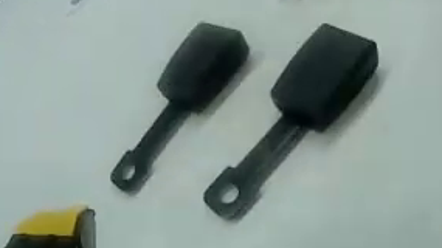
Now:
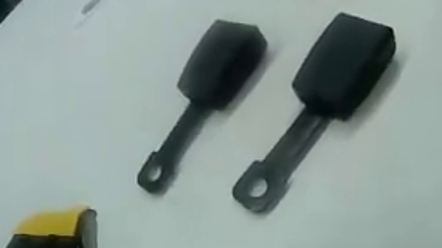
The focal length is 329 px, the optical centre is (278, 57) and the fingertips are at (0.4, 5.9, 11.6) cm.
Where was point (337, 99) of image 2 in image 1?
[314, 111]
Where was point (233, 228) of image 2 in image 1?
[203, 232]
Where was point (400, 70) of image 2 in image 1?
[381, 85]
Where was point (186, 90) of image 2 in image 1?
[165, 90]
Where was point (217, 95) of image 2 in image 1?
[196, 97]
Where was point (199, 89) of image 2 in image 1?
[178, 90]
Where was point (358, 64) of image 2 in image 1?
[338, 77]
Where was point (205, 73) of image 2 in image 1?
[185, 75]
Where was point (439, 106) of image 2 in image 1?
[417, 123]
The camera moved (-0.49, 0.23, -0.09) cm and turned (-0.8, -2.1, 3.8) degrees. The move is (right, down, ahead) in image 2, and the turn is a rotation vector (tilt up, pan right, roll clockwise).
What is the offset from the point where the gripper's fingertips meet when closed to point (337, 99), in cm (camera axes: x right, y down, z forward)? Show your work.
Match in image 1: (314, 111)
Lens distortion: small
Without the rotation = (314, 111) rotated by (0.8, 2.1, -3.8) degrees = (330, 104)
Parallax in x = 330 - 337 = -7 px, too small to triangulate
Depth by eye ~ 21.0 cm
Right of the camera = (x - centre x) * depth / focal length = (337 - 278) * 21.0 / 329 = 3.8 cm
Down from the camera = (y - centre y) * depth / focal length = (99 - 57) * 21.0 / 329 = 2.7 cm
From the fingertips = (right, down, depth) - fingertips = (3.8, 2.7, 21.0) - (0.4, 5.9, 11.6) = (3.4, -3.2, 9.4) cm
If I closed now, would that point be between the fingertips? no
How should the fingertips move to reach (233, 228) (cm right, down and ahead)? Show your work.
Match in image 1: (203, 232)
Lens distortion: too large to triangulate
Depth by eye ~ 18.0 cm
Right of the camera ~ -2.7 cm
Down from the camera ~ 10.4 cm
From the fingertips = (right, down, depth) - fingertips = (-2.7, 10.4, 18.0) - (0.4, 5.9, 11.6) = (-3.1, 4.5, 6.4) cm
If I closed now, would that point be between the fingertips? no
